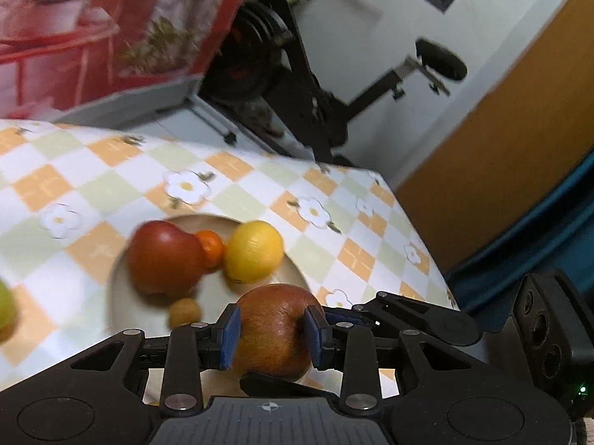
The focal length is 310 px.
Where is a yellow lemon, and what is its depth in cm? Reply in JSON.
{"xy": [254, 251], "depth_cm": 27.4}
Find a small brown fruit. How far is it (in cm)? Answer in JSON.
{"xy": [185, 313], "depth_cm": 23.2}
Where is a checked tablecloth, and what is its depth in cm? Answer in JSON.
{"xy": [72, 192], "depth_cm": 27.2}
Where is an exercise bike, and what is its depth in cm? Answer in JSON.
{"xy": [318, 86], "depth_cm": 95.0}
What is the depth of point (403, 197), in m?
0.846
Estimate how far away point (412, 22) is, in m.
0.945
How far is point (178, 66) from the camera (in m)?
0.959
